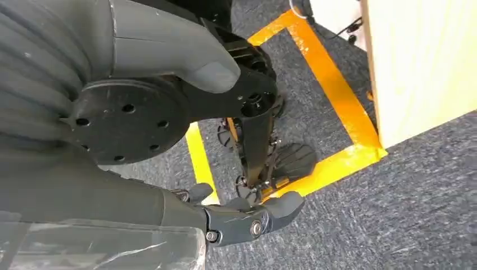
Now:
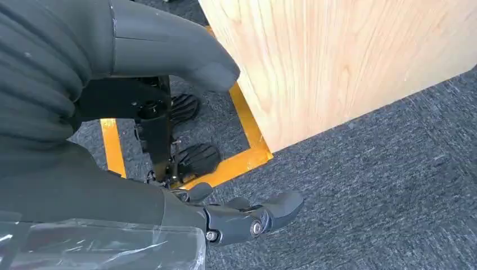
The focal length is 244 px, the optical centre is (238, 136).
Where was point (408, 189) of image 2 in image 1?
out of view
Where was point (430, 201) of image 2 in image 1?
out of view
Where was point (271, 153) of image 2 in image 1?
[384, 149]
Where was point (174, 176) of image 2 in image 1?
[266, 182]
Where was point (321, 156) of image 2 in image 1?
[462, 149]
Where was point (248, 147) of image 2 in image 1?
[350, 143]
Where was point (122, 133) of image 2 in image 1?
[205, 138]
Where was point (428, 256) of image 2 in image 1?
out of view
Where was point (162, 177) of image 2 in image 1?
[253, 183]
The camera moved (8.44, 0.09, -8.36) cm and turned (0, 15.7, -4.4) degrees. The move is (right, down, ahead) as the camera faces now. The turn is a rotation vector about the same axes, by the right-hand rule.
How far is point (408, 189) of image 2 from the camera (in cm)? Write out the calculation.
Match in image 1: out of view, so can't triangulate
Depth ≈ 67.1 cm
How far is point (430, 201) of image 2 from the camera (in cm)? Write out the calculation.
Match in image 1: out of view, so can't triangulate
Depth ≈ 64.8 cm
